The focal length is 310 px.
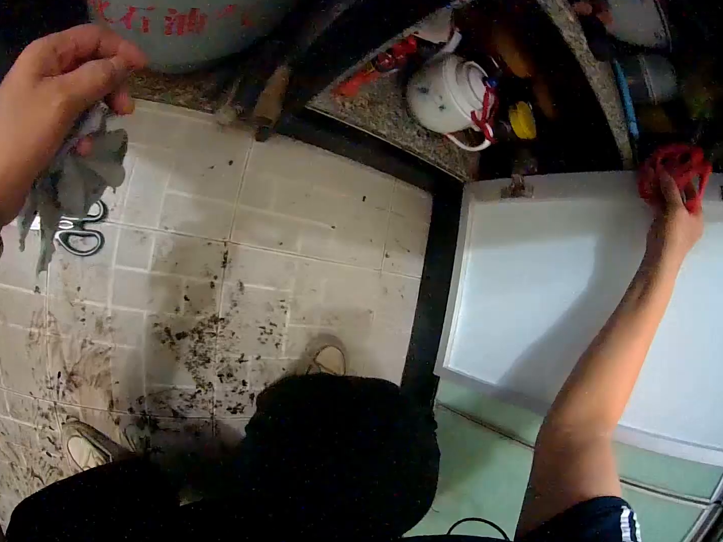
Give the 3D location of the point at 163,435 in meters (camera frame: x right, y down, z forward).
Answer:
(-0.336, 0.279, 0.391)

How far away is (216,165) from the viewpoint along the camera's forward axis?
0.414 m

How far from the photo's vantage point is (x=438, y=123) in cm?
41.3

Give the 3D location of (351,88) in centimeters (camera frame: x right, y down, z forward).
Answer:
(-1.2, -25.2, 37.5)

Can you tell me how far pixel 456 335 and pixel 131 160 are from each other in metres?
0.598

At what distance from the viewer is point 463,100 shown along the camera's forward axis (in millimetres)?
363

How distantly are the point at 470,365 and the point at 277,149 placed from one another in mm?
489

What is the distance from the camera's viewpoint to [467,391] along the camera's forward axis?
489 mm

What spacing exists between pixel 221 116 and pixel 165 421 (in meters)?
0.494

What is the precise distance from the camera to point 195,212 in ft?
1.327

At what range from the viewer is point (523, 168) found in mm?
441

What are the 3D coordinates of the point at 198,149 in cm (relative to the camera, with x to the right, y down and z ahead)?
(-24.4, -18.3, 39.3)

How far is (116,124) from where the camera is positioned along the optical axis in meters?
0.310

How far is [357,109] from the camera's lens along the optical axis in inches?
15.28

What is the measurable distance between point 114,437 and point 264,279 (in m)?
0.391

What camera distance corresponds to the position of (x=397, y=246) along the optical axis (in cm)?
62.2

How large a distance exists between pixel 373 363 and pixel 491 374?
0.811 feet
